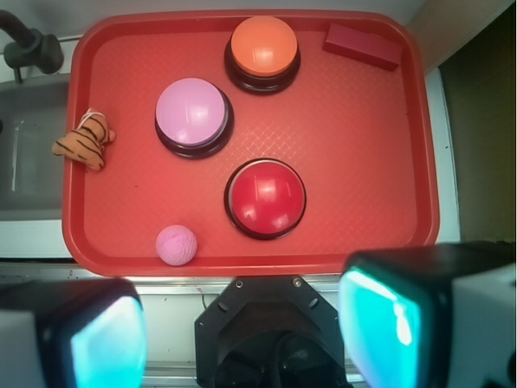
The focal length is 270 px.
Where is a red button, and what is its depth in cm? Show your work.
Location: (266, 196)
Edges: (240, 167), (290, 230)
Span in pixels = √((290 - 240)² + (230 - 167)²) = 80 px
Actual span ≈ 8.0 cm
Depth = focal length · actual span / span in pixels = 270 · 8.0 / 80 = 27.0 cm
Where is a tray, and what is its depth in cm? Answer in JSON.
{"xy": [363, 161], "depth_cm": 30.0}
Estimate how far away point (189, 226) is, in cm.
29.1
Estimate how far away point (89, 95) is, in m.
0.299
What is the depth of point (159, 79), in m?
0.303
